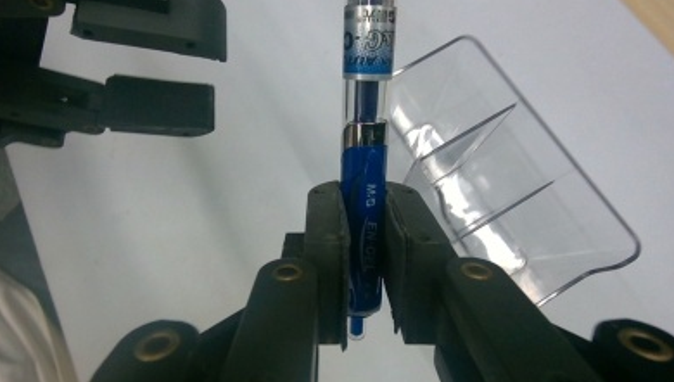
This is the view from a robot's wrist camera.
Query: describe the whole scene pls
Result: Two dark gripper jaws are clamped on a blue pen with a clear and silver section, held upright in the frame. To the right, a transparent tray with dividers sits on a white surface and catches some bright reflections. Another pair of dark gripper-like fingers comes in from the upper left.
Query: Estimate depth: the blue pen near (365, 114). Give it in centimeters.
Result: 9.1
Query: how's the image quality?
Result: A bit dim and soft, but readable.
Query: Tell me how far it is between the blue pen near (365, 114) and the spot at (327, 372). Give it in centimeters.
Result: 20.7
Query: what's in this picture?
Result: A dark robot gripper is holding a blue pen above a white surface, with a clear plastic divided tray beside it.
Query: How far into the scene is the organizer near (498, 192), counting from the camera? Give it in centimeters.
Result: 26.9
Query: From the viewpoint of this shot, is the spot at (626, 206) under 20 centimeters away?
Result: no
